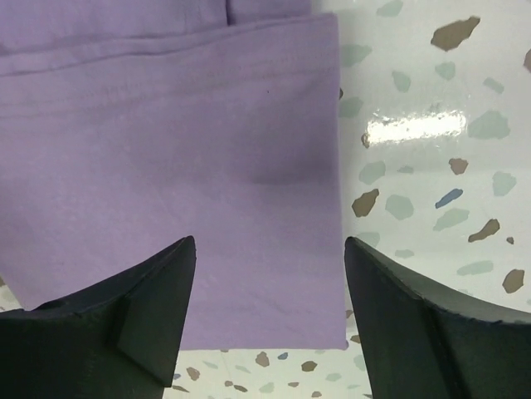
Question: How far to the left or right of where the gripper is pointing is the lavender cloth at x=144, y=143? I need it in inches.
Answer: left 2.8

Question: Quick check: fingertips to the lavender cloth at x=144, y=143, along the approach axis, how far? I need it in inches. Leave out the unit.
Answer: 2.5

